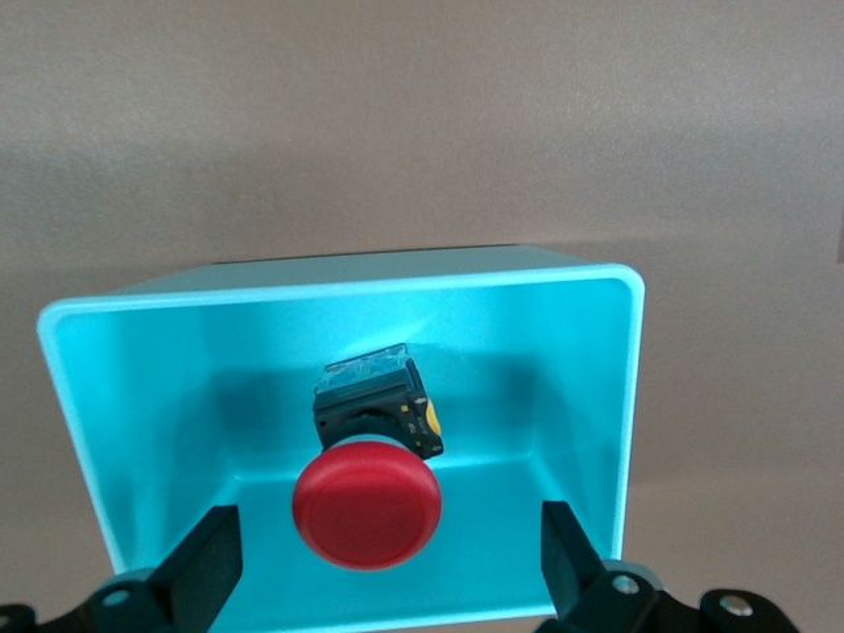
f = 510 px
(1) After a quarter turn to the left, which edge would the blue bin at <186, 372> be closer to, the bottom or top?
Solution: Bottom
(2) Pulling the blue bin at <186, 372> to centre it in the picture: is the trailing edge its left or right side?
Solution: Left
